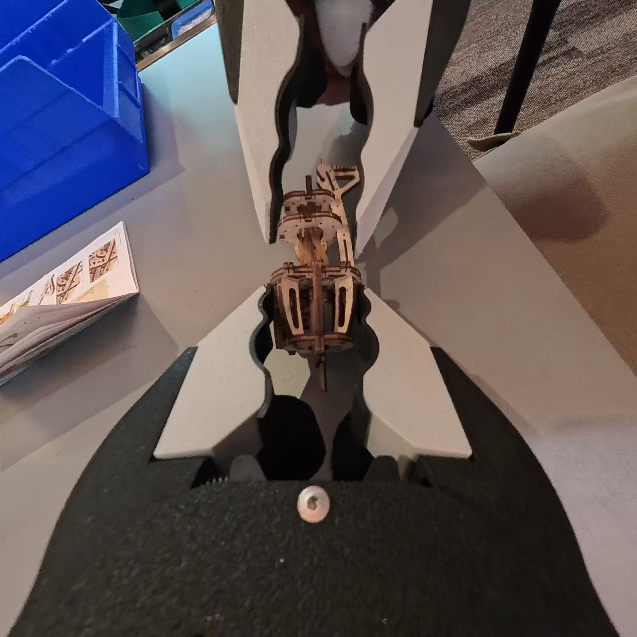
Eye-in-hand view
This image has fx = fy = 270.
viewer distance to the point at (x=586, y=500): 0.105 metres
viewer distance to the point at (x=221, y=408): 0.072 metres
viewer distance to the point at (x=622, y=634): 0.091 metres
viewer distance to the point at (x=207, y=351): 0.091 metres
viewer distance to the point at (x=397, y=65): 0.109 metres
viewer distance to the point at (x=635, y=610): 0.092 metres
